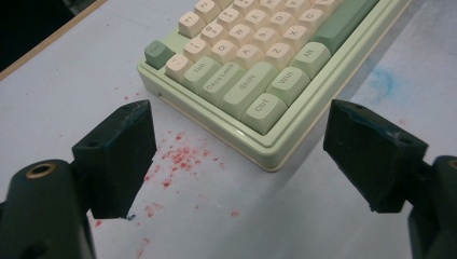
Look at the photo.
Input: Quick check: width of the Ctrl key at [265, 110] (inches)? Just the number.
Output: 0.9
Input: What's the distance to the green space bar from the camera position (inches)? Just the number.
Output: 5.9
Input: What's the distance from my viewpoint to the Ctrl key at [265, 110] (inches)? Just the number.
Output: 5.1
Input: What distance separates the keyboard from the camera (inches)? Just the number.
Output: 6.2
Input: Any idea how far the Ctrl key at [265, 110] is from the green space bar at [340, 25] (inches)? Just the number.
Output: 3.1
